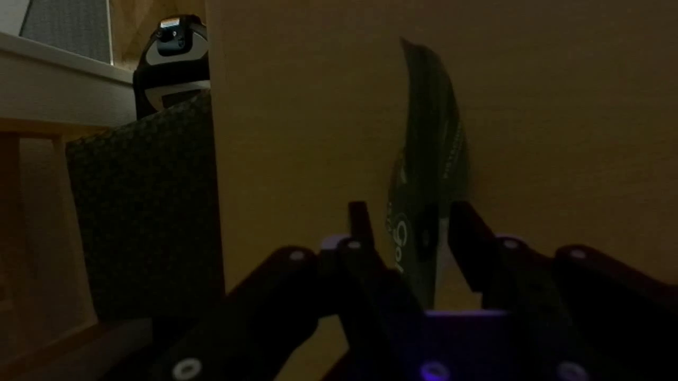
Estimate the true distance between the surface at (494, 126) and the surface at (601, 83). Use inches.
about 3.2 inches
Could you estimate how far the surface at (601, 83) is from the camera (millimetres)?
about 296 millimetres
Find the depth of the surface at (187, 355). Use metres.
about 0.081 metres
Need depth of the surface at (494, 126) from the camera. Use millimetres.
about 316 millimetres
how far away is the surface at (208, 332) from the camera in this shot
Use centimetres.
about 8.8 centimetres
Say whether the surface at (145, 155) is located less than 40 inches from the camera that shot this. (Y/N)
Y
